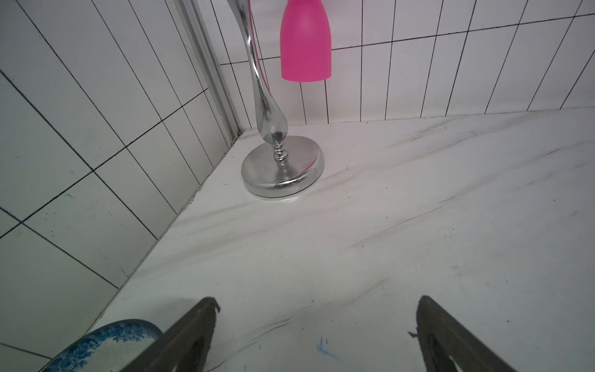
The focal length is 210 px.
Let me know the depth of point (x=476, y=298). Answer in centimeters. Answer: Approximately 18.6 cm.
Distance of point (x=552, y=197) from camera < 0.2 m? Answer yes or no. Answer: No.
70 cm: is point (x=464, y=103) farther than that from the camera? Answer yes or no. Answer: No.
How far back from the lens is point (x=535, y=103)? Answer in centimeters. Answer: Approximately 40.6 cm.
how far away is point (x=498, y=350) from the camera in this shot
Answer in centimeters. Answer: Approximately 15.9 cm.
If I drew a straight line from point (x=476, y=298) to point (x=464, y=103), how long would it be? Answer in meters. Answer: Approximately 0.387 m.
